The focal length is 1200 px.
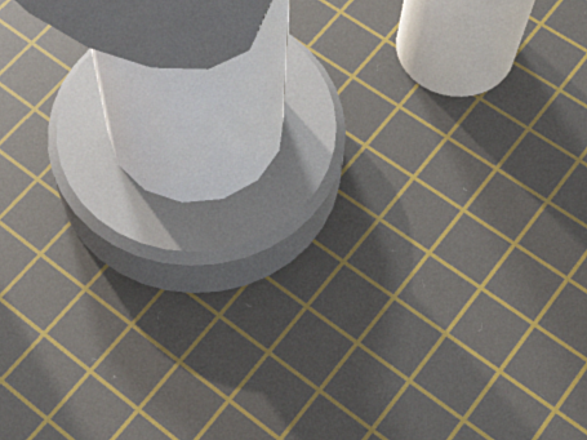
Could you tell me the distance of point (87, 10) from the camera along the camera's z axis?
0.34 meters

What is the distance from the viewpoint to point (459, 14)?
48.0 cm

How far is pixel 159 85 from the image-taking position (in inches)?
15.48

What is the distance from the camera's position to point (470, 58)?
19.90 inches

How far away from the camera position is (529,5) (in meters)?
0.49

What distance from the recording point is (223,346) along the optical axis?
0.48 metres

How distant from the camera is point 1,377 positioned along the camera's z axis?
0.47 metres

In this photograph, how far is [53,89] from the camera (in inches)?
20.78

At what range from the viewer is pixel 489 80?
1.726ft

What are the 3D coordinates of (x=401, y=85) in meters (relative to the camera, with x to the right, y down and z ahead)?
(0.048, -0.059, 0.534)
